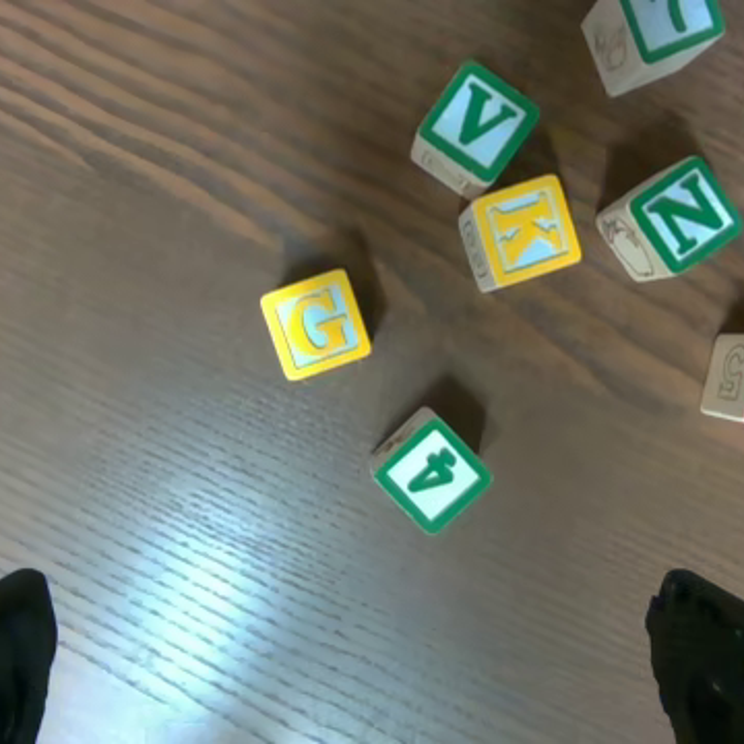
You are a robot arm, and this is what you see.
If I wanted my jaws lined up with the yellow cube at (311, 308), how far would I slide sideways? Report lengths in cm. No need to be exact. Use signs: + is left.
+1
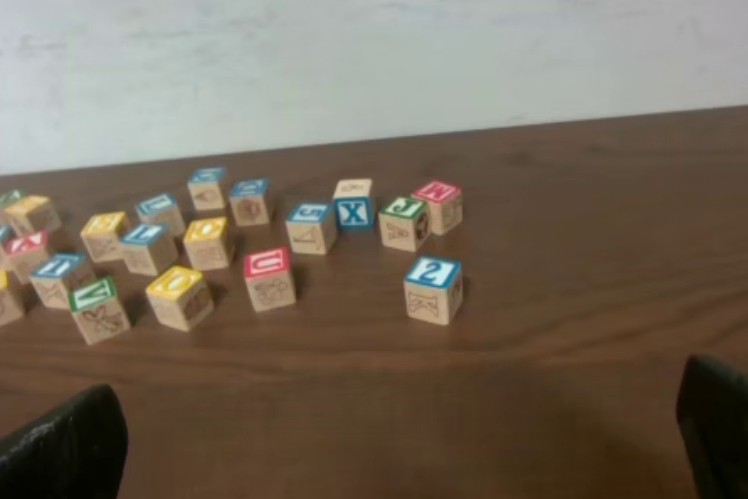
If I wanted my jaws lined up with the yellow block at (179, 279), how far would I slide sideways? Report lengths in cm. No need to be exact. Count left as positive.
+14
